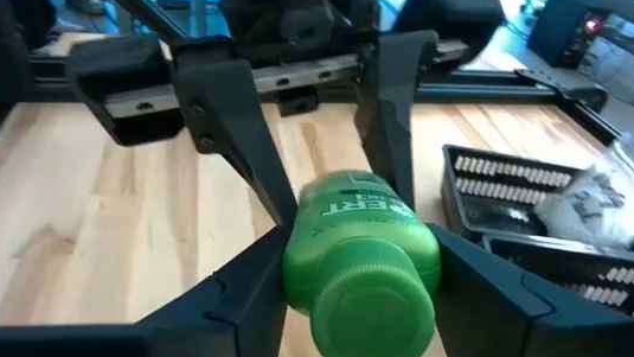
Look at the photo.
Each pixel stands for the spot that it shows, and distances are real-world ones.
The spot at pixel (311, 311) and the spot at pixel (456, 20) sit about 0.144 m from each other.
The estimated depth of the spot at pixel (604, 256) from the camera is 0.282 m.
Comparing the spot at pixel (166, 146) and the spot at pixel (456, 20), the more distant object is the spot at pixel (166, 146).
